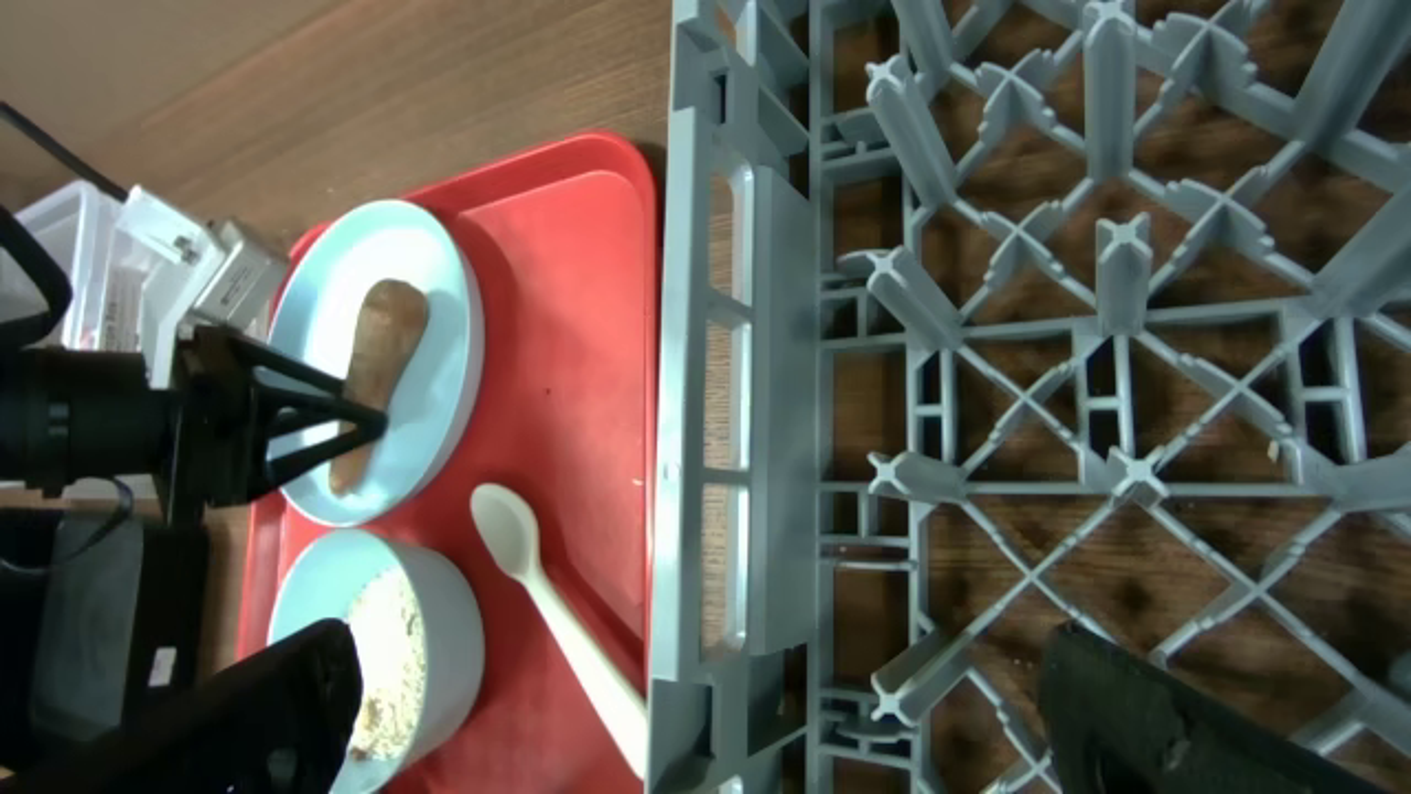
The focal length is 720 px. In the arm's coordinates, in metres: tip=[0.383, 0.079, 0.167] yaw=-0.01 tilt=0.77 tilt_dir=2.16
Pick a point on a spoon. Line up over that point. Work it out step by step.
Spoon: at (508, 521)
Going straight down, the gripper lands at: (938, 580)
Error right in the picture ≈ -0.193 m
Error up in the picture ≈ 0.019 m
Picture right, in the arm's axes = (cos(yaw), sin(yaw)) = (cos(-0.01), sin(-0.01)) = (1.000, -0.010)
Picture up, in the arm's axes = (-sin(yaw), cos(yaw)) = (0.010, 1.000)
Move = error right · picture right + error up · picture up = -0.193 · (1.000, -0.010) + 0.019 · (0.010, 1.000) = (-0.193, 0.021) m
Target = tip + move = (0.383, 0.079) + (-0.193, 0.021) = (0.190, 0.100) m
Distance to move = √((-0.193)² + 0.021²) = 0.194 m
Lined up before the move (within 0.02 m)? 0.194 ≥ 0.02, so no
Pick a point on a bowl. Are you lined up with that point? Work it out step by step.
Bowl: at (349, 554)
Going straight down, the gripper lands at: (938, 580)
Error right in the picture ≈ -0.271 m
Error up in the picture ≈ 0.002 m
Picture right, in the arm's axes = (cos(yaw), sin(yaw)) = (cos(-0.01), sin(-0.01)) = (1.000, -0.010)
Picture up, in the arm's axes = (-sin(yaw), cos(yaw)) = (0.010, 1.000)
Move = error right · picture right + error up · picture up = -0.271 · (1.000, -0.010) + 0.002 · (0.010, 1.000) = (-0.271, 0.005) m
Target = tip + move = (0.383, 0.079) + (-0.271, 0.005) = (0.112, 0.084) m
Distance to move = √((-0.271)² + 0.005²) = 0.271 m
Lined up (within 0.02 m)? 0.271 ≥ 0.02, so no
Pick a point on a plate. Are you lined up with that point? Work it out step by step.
Plate: at (384, 243)
Going straight down, the gripper lands at: (938, 580)
Error right in the picture ≈ -0.306 m
Error up in the picture ≈ 0.179 m
Picture right, in the arm's axes = (cos(yaw), sin(yaw)) = (cos(-0.01), sin(-0.01)) = (1.000, -0.010)
Picture up, in the arm's axes = (-sin(yaw), cos(yaw)) = (0.010, 1.000)
Move = error right · picture right + error up · picture up = -0.306 · (1.000, -0.010) + 0.179 · (0.010, 1.000) = (-0.304, 0.182) m
Target = tip + move = (0.383, 0.079) + (-0.304, 0.182) = (0.079, 0.261) m
Distance to move = √((-0.304)² + 0.182²) = 0.354 m
Lined up (within 0.02 m)? 0.354 ≥ 0.02, so no
